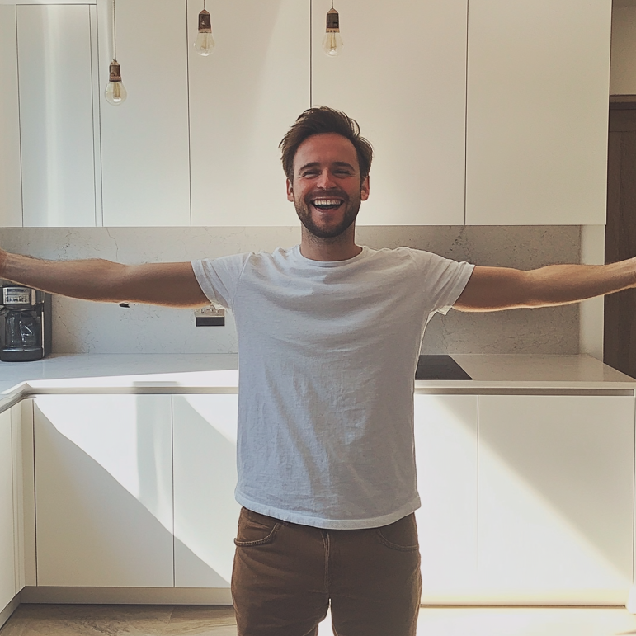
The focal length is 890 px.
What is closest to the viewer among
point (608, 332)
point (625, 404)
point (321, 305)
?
point (321, 305)

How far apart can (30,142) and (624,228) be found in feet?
9.40

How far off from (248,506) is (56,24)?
2762mm

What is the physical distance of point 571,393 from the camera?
343cm

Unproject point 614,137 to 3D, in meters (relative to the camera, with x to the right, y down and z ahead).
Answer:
(1.47, -0.90, 4.38)

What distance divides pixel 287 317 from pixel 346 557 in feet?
1.59

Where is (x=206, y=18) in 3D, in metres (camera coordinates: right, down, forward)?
(-0.37, -0.98, 2.90)

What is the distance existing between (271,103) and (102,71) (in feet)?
2.38

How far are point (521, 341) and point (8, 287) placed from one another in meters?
2.33

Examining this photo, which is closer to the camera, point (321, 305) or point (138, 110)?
point (321, 305)

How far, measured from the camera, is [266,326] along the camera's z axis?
5.94 ft

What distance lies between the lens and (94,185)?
3793 millimetres

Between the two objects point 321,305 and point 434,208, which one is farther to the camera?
point 434,208

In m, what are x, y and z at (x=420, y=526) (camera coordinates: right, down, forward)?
(0.40, 0.82, 3.50)

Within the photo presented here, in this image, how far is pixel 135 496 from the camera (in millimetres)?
3479

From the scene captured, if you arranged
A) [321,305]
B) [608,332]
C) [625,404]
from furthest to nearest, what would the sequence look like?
1. [608,332]
2. [625,404]
3. [321,305]

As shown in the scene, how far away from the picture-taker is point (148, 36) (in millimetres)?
3667

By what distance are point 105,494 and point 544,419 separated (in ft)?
5.67

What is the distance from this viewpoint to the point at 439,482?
3475mm

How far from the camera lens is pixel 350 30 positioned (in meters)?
3.60

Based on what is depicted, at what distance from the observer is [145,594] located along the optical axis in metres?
3.58

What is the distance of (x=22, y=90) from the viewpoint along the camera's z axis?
3819 millimetres

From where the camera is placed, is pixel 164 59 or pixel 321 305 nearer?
pixel 321 305
